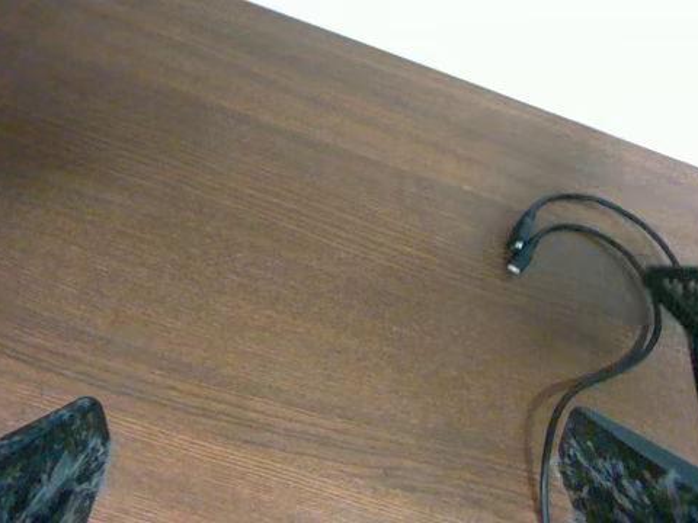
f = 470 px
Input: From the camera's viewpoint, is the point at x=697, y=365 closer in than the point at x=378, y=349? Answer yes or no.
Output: no
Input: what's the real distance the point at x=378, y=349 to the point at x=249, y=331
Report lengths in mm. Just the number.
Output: 103
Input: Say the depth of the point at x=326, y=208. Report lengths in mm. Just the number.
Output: 421
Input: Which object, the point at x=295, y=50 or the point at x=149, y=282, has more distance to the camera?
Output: point at x=295, y=50
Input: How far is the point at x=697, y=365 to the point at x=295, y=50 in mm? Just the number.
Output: 498
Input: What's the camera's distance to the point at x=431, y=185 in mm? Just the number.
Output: 457
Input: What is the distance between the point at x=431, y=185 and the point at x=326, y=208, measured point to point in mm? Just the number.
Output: 109
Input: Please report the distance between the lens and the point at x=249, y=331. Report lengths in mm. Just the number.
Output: 361
